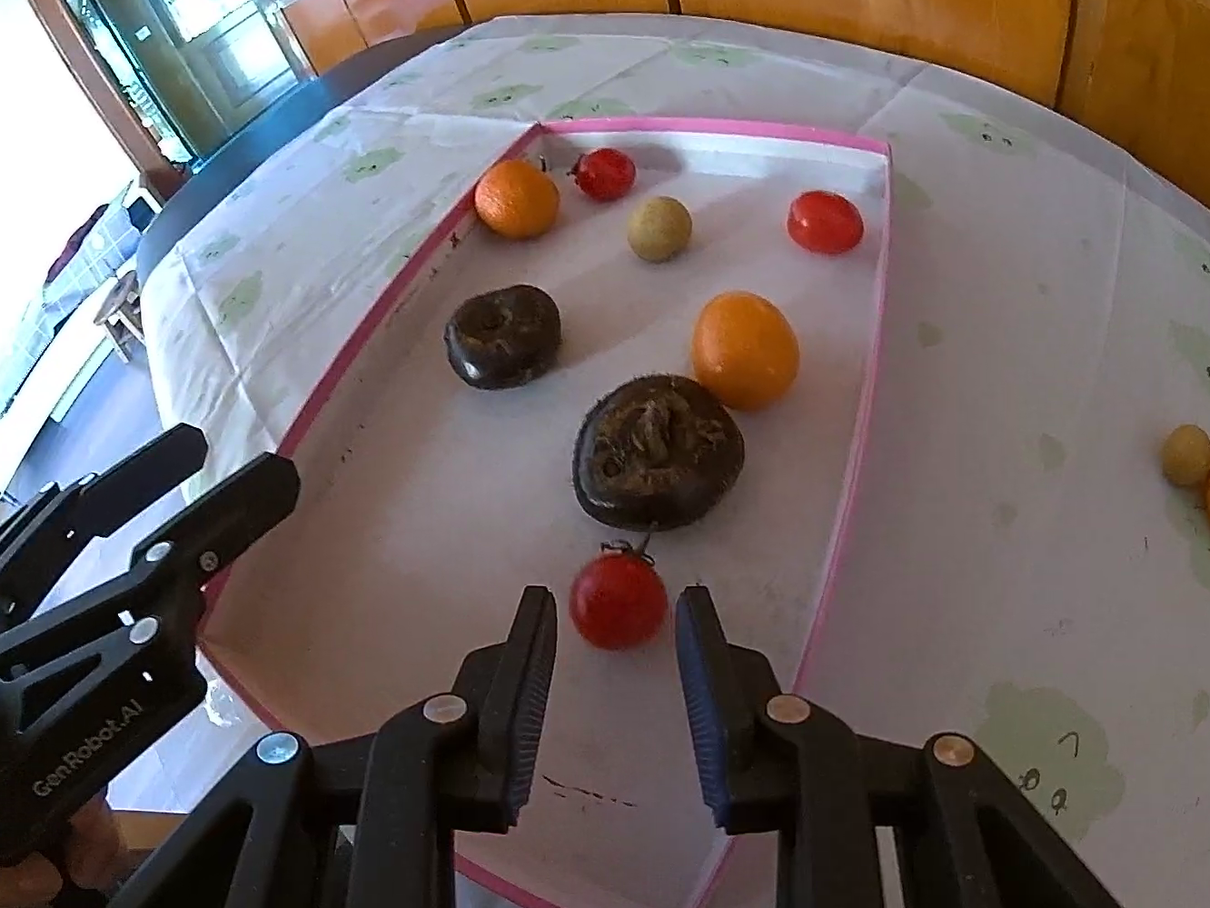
Horizontally in the image, the tan round fruit seen at <659, 229> is, relative to the pink-rimmed tray seen at <864, 402>, to the left.
With the pink-rimmed tray seen at <864, 402> as the reference, the dark brown fruit seen at <659, 456> lies to the left in the picture.
the tan round fruit seen at <659, 229> is the destination; in depth from the camera, the red tomato seen at <619, 602> goes farther
Left/right direction to push the red tomato seen at <619, 602> to the pink-rimmed tray seen at <864, 402>: right.
The vertical direction in the picture that takes the red tomato seen at <619, 602> to the dark brown fruit seen at <659, 456> is up.
